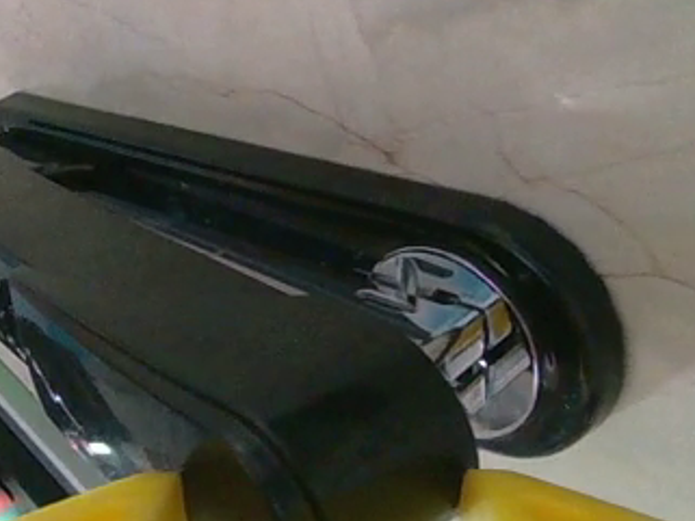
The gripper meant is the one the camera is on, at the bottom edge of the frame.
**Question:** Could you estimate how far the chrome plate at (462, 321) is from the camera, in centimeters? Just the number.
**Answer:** 11.0

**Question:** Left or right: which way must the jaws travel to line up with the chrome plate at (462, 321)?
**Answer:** right

